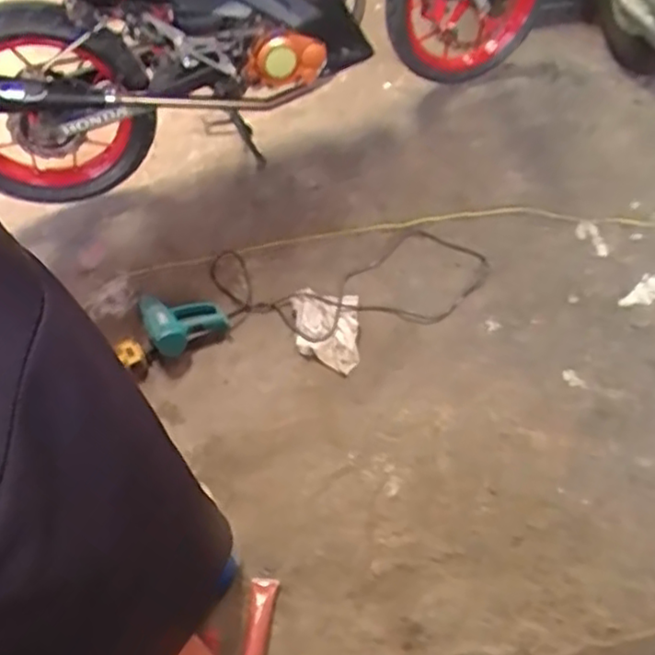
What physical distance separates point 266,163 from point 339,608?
1.311 m

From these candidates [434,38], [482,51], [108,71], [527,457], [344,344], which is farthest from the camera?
[482,51]

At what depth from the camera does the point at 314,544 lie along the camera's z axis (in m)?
1.313

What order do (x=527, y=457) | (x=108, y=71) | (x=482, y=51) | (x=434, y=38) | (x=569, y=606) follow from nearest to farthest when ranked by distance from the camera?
(x=569, y=606) → (x=527, y=457) → (x=108, y=71) → (x=434, y=38) → (x=482, y=51)

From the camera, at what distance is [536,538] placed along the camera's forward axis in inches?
49.65

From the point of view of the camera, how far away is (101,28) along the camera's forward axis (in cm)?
174.3

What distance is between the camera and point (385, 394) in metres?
1.487

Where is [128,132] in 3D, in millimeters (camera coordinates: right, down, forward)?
(-564, -553, 1916)

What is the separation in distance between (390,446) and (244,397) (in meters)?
0.354

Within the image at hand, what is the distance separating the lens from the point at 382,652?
116.5 centimetres

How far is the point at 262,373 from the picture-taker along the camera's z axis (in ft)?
5.146

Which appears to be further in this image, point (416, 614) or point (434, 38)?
point (434, 38)

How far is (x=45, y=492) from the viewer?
0.203 metres

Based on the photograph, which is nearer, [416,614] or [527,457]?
[416,614]

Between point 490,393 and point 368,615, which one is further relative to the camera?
point 490,393

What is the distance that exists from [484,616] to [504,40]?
1.947m

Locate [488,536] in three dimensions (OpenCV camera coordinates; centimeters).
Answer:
(30.8, 40.0, 129.2)

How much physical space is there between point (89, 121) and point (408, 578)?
1.395m

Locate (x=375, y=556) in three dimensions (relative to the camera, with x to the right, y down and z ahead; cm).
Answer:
(9.2, 43.5, 128.8)

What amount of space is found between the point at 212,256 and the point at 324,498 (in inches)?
30.12

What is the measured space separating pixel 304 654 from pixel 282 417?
1.595ft

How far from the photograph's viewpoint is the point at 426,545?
126.8cm

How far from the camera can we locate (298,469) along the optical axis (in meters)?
1.415
